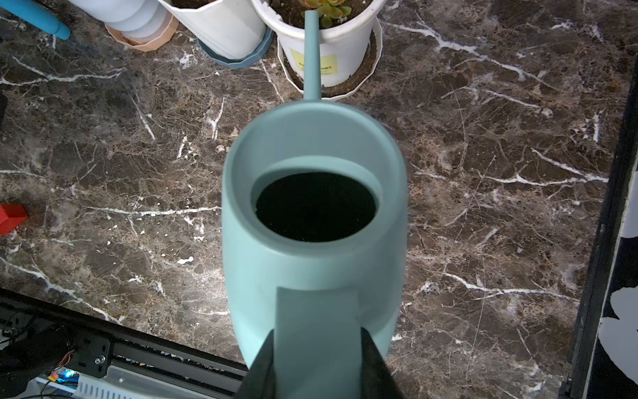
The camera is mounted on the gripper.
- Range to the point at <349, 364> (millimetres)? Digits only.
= 66
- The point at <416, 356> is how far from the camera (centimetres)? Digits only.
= 37.0
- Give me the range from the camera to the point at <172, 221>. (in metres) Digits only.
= 0.405
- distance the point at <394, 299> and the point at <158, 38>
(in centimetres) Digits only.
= 52.1
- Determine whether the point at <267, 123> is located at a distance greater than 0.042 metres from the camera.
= Yes.
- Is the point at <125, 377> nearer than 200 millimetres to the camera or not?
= No.
